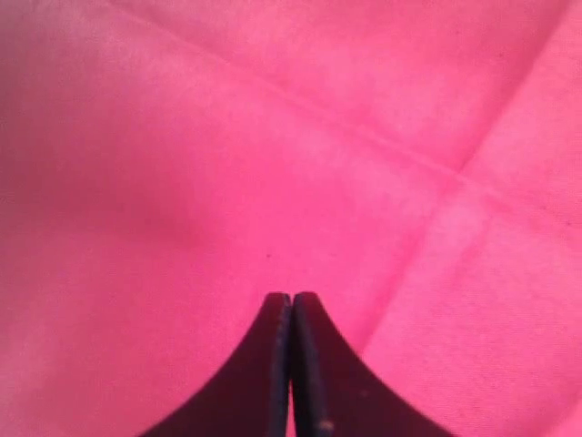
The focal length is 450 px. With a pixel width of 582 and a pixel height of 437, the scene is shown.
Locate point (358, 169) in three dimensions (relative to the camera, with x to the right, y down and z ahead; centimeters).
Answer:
(2.3, -1.0, 15.1)

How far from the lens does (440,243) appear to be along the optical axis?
0.145 metres

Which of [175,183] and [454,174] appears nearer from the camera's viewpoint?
[454,174]

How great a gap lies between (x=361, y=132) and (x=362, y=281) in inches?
1.97

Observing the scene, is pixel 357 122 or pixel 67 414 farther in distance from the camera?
pixel 67 414

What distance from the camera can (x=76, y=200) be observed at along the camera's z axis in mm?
174

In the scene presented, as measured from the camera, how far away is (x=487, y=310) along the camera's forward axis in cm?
14.1

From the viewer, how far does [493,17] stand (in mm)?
142

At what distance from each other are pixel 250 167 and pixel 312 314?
0.235 feet

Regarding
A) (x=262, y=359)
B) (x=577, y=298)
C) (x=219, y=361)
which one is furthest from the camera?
(x=219, y=361)

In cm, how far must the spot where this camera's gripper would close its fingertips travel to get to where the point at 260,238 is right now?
4.5

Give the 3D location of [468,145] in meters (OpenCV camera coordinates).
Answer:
(0.057, -0.018, 0.143)

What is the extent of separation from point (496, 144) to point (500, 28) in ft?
0.119

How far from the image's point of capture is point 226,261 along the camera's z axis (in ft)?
0.527

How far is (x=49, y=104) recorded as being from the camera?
176 mm

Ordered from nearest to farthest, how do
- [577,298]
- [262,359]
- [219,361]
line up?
1. [262,359]
2. [577,298]
3. [219,361]

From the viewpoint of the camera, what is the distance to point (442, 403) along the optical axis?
0.475ft

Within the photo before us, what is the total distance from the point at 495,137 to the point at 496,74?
0.066 ft

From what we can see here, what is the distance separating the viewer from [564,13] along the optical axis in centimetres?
13.7

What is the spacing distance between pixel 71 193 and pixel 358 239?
11.1 cm

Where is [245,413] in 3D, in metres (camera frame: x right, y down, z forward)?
(-0.006, 0.031, 0.066)

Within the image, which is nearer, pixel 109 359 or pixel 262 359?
pixel 262 359

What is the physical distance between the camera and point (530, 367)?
13.9 centimetres

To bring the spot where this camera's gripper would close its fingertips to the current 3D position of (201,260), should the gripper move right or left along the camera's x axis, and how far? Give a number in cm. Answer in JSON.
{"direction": "left", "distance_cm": 3.3}

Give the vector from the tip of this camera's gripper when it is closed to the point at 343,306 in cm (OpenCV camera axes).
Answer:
(1.7, 0.2, 3.2)

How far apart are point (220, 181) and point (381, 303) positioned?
70mm

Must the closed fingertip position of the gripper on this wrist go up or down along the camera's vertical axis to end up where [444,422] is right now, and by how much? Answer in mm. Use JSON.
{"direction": "down", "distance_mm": 37}
